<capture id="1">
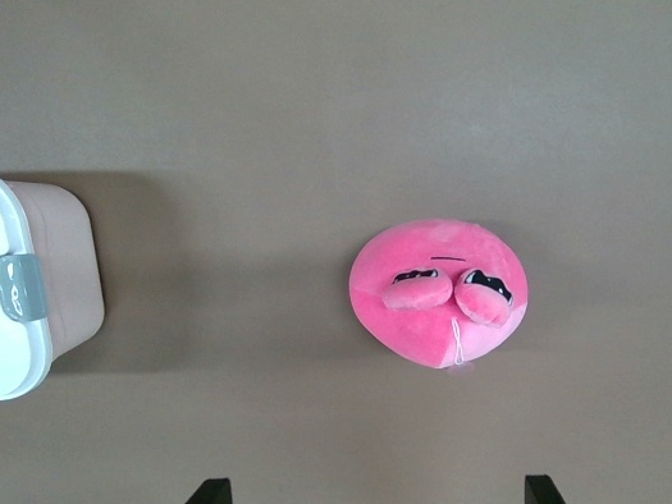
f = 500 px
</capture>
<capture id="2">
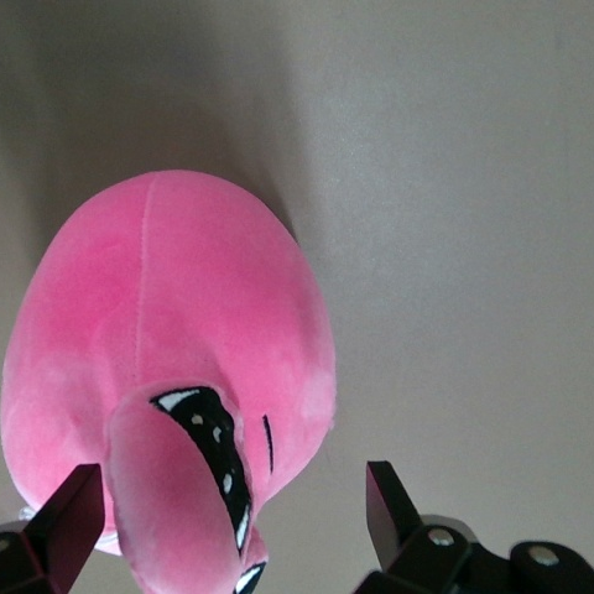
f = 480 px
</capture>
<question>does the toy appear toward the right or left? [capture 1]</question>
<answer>right</answer>
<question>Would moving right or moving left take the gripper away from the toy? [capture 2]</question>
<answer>right</answer>
